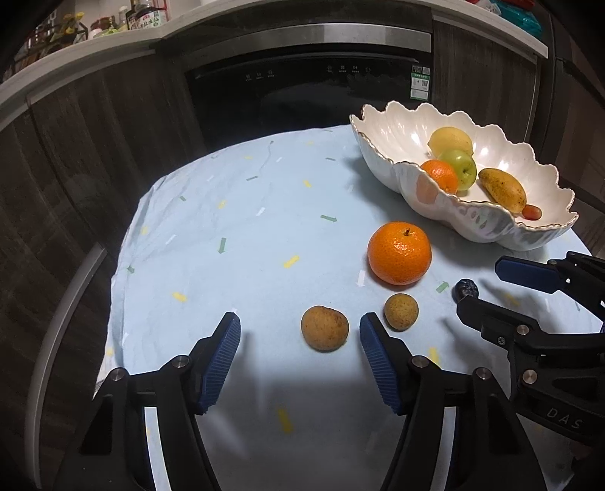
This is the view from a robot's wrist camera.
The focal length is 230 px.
the larger longan at (324,329) measured width (centimetres) = 2.8
the mandarin at (400,252) observed depth (centimetres) = 13.7
the smaller longan at (401,312) range from camera (centimetres) = 12.6
depth reading for the larger longan at (324,329) (centimetres) = 11.9
